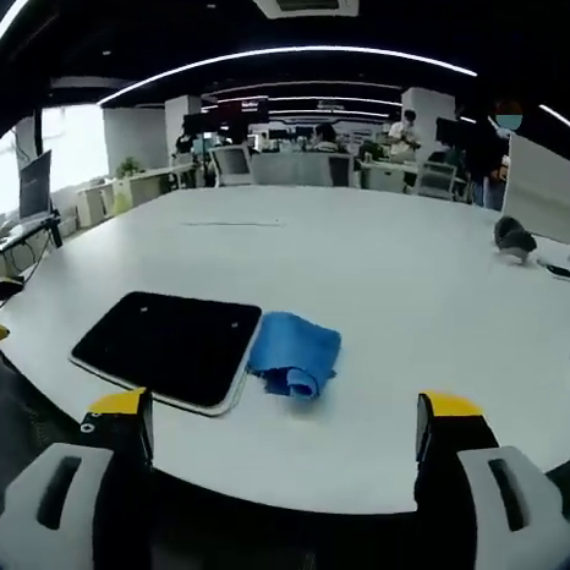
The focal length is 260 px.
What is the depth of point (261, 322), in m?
0.305
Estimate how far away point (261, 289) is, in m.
0.373
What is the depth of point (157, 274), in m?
0.434
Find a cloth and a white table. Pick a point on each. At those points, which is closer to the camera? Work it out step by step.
Cloth: at (292, 354), depth ≈ 21.0 cm
White table: at (393, 289), depth ≈ 35.4 cm
Comparison: 21.0 < 35.4
Closer to the camera: cloth
